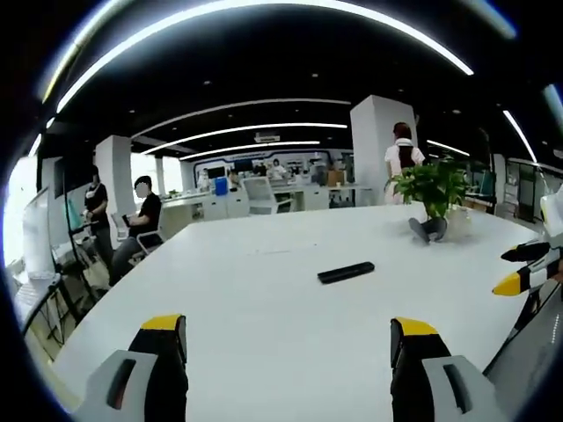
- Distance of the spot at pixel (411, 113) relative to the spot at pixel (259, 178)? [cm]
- 286.9 centimeters
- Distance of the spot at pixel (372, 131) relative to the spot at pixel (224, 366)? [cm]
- 331.4 centimeters
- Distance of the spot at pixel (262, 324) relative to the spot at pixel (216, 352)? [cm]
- 9.9 centimeters
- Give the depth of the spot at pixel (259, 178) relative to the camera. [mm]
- 1989 millimeters
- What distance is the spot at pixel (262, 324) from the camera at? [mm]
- 295 millimeters
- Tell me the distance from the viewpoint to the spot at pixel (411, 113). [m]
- 2.320 meters
